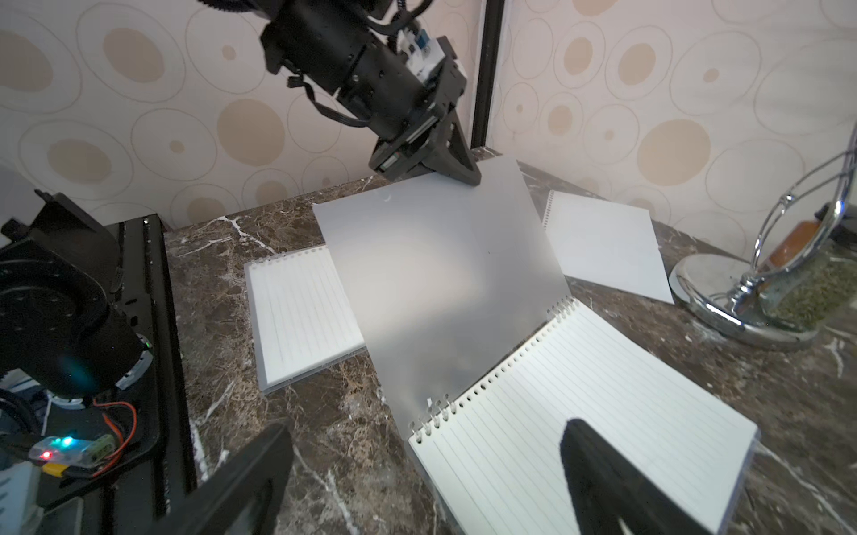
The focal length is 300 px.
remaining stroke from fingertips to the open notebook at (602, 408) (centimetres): 13.1
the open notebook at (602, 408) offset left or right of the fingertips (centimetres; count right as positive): 16.1
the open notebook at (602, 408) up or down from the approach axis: down
